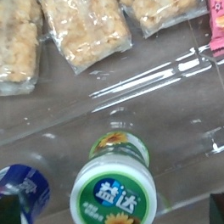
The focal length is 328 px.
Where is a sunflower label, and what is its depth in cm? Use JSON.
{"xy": [114, 197], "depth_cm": 20.4}
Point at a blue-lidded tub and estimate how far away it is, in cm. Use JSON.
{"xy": [20, 183], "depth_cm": 25.6}
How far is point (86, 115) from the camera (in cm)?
37.0
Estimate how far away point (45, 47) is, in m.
0.36
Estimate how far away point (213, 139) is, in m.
0.37
